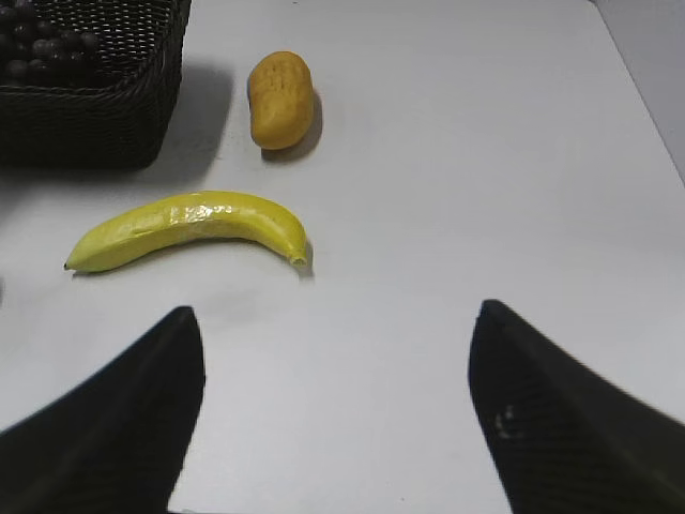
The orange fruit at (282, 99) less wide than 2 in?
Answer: No
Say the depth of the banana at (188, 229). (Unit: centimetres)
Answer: The banana at (188, 229) sits about 41.9 cm away.
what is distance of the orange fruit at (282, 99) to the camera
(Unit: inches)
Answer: Approximately 19.1 in.
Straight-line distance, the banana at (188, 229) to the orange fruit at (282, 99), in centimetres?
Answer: Approximately 15.3 cm.
